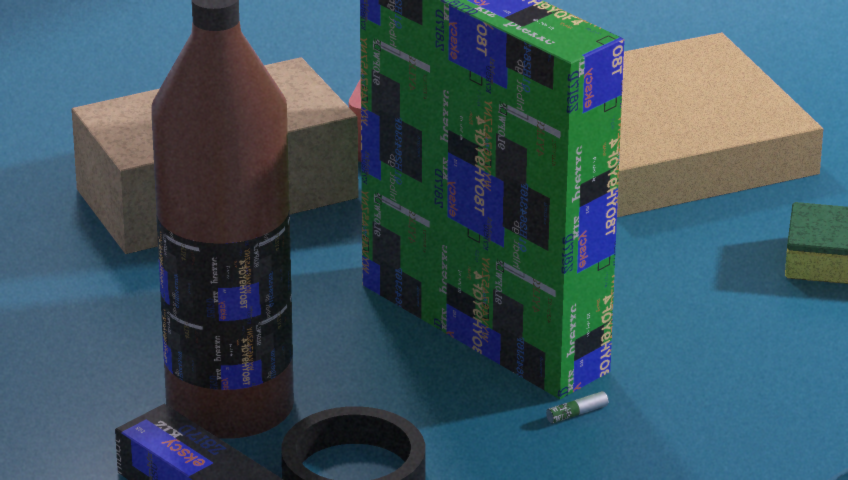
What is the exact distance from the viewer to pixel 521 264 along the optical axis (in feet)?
6.78

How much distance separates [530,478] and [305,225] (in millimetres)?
359

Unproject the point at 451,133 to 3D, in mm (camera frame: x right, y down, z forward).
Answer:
(19, -73, 2072)

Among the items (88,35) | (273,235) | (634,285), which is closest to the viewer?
(273,235)

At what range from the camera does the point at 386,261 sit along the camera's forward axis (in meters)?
2.18

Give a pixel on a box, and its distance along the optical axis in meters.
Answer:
(706, 126), 2.333 meters

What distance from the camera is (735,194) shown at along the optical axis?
2.33 metres

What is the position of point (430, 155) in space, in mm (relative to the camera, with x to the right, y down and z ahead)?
(4, -58, 2098)

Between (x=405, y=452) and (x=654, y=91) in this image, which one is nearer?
(x=405, y=452)

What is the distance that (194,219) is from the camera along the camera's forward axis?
1964 millimetres

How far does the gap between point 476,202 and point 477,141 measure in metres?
0.05

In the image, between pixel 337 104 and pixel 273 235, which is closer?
pixel 273 235

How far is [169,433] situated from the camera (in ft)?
6.54

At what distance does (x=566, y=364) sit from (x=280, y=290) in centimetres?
21.0

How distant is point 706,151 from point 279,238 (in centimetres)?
44.1

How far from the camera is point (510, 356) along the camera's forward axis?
2.11m

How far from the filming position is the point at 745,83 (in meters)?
2.39

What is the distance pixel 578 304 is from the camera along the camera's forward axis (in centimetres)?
206.2
